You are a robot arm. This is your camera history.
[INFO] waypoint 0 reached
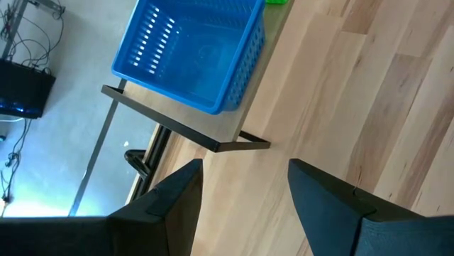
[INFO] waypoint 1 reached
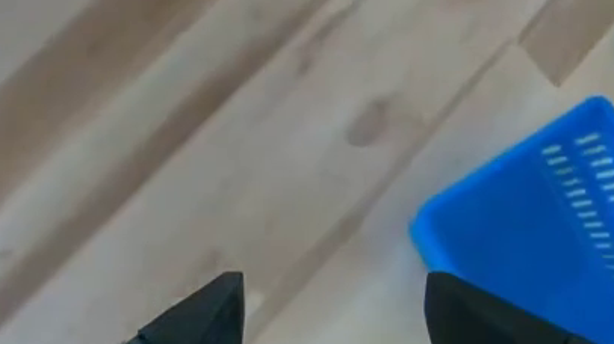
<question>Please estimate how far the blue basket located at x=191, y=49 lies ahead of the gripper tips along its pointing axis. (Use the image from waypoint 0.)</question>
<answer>about 20.3 cm</answer>
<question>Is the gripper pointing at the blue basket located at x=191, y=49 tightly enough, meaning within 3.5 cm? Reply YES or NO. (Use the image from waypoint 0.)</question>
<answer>NO</answer>
